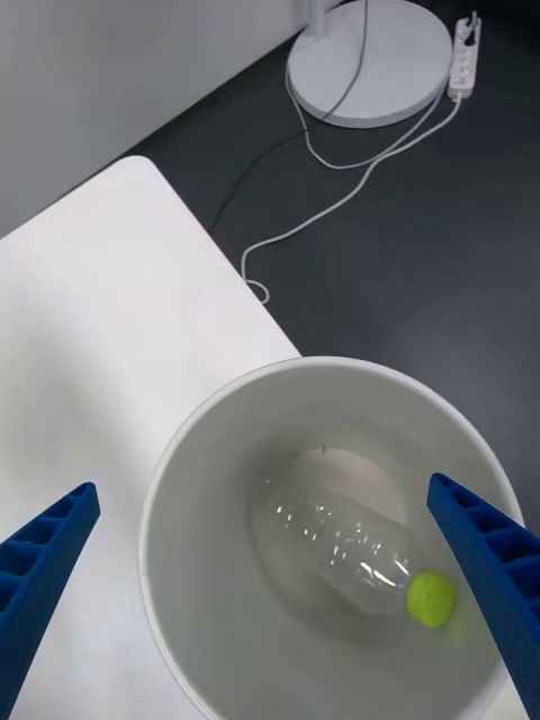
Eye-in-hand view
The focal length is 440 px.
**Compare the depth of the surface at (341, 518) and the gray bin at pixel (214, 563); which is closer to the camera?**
the gray bin at pixel (214, 563)

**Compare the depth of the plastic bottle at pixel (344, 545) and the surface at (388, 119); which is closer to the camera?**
the plastic bottle at pixel (344, 545)

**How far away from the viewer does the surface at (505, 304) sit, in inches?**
48.3 in

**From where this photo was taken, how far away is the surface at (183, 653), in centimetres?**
24.0 cm

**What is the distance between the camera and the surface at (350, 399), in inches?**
12.4 in

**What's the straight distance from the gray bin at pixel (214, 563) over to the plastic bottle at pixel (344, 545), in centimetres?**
15.3 cm

